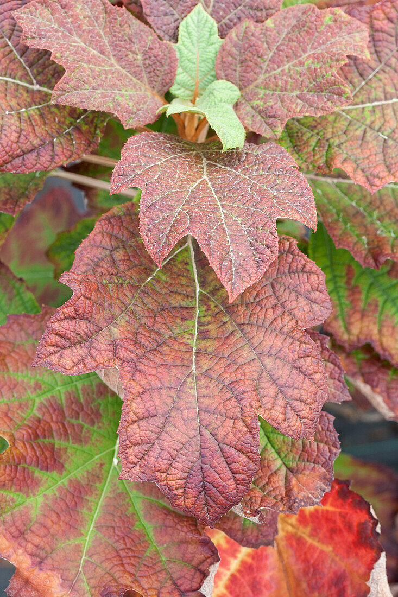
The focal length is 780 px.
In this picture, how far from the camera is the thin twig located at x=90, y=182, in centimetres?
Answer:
~47.6 centimetres
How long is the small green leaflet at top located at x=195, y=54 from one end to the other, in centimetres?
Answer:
~4.7 centimetres
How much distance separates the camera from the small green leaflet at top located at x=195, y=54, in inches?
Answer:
~15.1 inches
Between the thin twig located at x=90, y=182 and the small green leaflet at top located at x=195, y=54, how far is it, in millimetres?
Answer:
~122 millimetres
